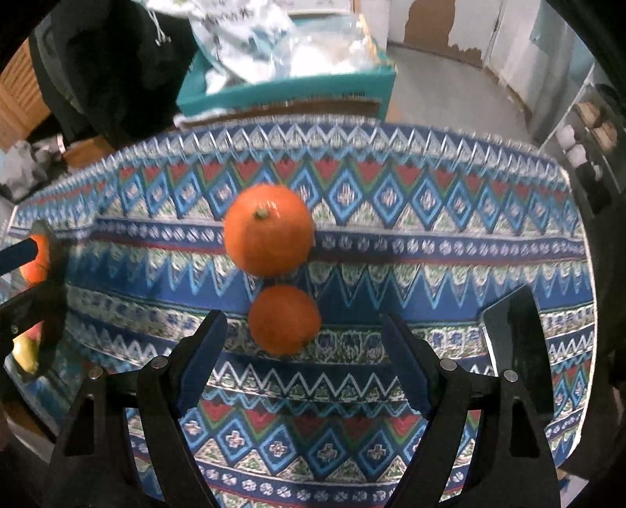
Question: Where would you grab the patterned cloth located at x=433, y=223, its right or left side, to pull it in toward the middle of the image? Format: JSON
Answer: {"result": "left"}

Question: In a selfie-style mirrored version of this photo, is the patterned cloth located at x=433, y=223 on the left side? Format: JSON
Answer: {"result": "yes"}

